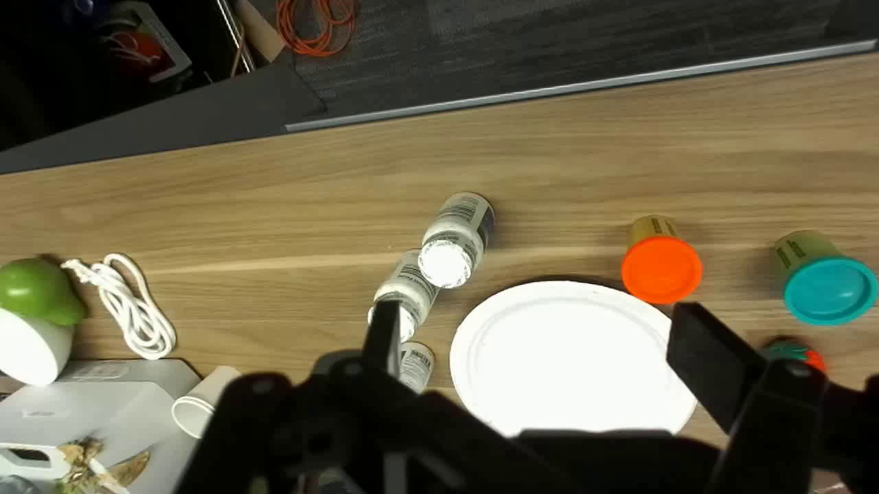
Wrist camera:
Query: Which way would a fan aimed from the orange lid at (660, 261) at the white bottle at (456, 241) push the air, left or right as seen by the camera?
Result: left
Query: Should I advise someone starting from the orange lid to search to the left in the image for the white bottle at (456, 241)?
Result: yes
